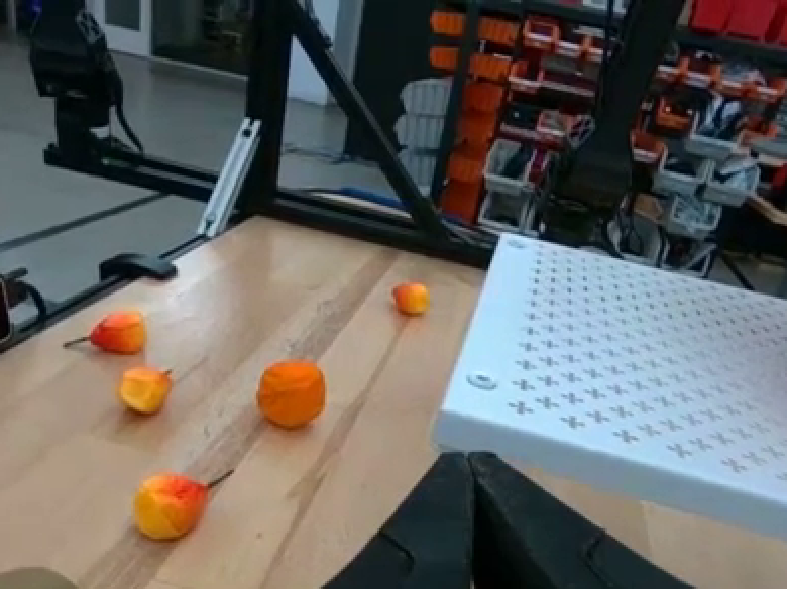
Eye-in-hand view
How far does the TCP still need to travel forward to reach the level of the small orange fruit @ column 291, row 386, in millimeters? Tell me briefly.
Estimated 267mm.
does the gripper need to shift left to line up with the small orange fruit @ column 291, row 386
Write 1 for yes and 0 for no.
1
